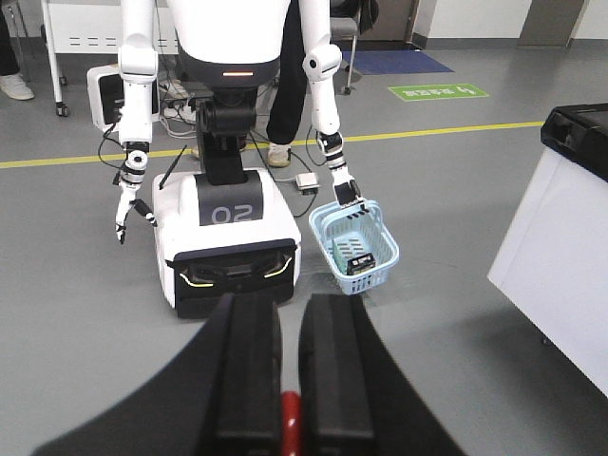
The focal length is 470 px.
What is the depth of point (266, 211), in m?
1.524
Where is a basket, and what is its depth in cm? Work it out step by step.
Position in the image: (353, 230)
Opposite edges: (339, 204), (376, 285)
Apparent size = √((376 − 339)² + (285 − 204)²) = 89 px
Real size ≈ 30.6 cm
Depth = focal length × real size / apparent size = 470 × 30.6 / 89 = 161.6 cm
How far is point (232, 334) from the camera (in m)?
0.098
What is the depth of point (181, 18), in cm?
112.9
